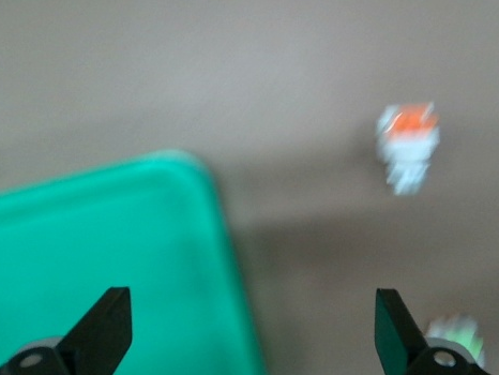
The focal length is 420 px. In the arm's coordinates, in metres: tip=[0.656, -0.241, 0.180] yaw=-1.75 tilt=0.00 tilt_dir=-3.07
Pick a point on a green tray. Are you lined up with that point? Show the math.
Green tray: at (26, 258)
Spot straight below the gripper: (268, 193)
Gap right in the picture: about -0.211 m
Gap up in the picture: about -0.052 m
Picture right, in the arm's axes = (cos(yaw), sin(yaw)) = (cos(-1.75), sin(-1.75)) = (-0.178, -0.984)
Picture up, in the arm's axes = (-sin(yaw), cos(yaw)) = (0.984, -0.178)
Move = gap right * picture right + gap up * picture up = -0.211 * (-0.178, -0.984) + (-0.052) * (0.984, -0.178) = (-0.014, 0.217) m
New position = tip + move = (0.656, -0.241) + (-0.014, 0.217) = (0.642, -0.024) m
Length of the move = sqrt((-0.014)^2 + 0.217^2) = 0.217 m
Lined up (within 0.02 m)? 0.217 >= 0.02, so no
